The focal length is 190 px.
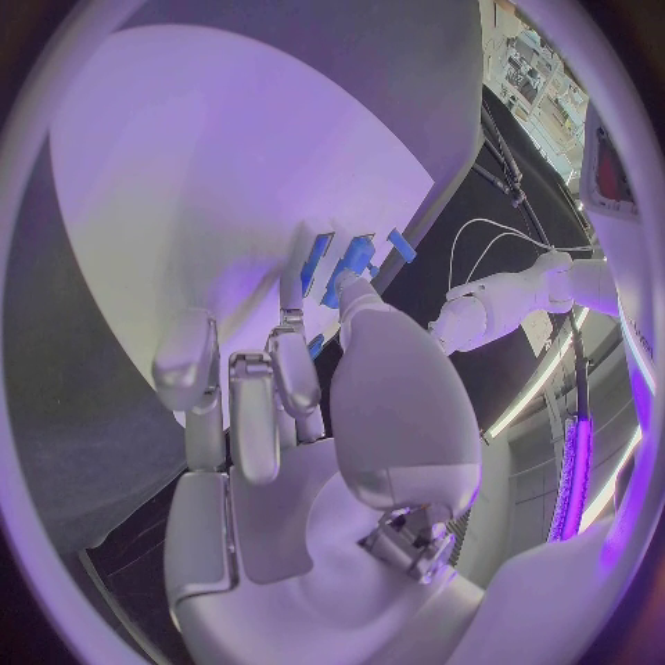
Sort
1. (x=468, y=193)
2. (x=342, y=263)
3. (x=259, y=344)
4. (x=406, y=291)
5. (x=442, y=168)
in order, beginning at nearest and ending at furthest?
1. (x=342, y=263)
2. (x=259, y=344)
3. (x=442, y=168)
4. (x=468, y=193)
5. (x=406, y=291)

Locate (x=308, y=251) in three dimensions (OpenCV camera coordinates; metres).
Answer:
(-0.011, -0.040, 0.111)

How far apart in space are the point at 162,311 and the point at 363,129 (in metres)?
0.127

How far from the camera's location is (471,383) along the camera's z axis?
2.894ft

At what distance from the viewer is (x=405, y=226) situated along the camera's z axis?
28.4 centimetres

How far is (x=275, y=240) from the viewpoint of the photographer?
3.86 inches

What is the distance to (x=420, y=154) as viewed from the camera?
0.143 m

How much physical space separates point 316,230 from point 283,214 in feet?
0.076

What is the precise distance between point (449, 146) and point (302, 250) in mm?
260

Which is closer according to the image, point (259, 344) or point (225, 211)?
point (225, 211)

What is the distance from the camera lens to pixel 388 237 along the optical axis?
22.5 cm

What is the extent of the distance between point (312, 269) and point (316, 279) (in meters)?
0.022

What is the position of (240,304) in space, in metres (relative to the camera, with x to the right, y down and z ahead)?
(-0.055, -0.014, 0.113)

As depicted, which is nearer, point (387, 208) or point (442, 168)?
point (387, 208)

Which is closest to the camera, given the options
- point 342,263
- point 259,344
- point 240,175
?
point 240,175

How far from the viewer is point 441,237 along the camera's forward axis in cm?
61.0

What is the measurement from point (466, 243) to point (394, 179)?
639mm

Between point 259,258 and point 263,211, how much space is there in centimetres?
2.6

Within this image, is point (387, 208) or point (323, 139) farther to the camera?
point (387, 208)

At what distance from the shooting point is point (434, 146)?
0.490ft

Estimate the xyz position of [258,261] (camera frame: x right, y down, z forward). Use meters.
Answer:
(-0.039, -0.032, 0.100)

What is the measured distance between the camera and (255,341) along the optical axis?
168 millimetres

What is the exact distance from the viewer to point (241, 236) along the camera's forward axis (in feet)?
0.258
